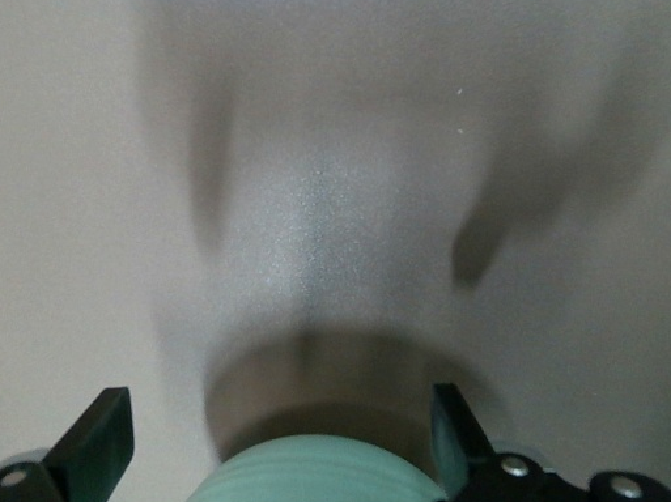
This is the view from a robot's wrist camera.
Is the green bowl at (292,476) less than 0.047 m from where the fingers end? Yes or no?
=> Yes
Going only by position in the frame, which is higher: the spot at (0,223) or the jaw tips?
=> The spot at (0,223)
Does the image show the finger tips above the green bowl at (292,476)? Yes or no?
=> Yes
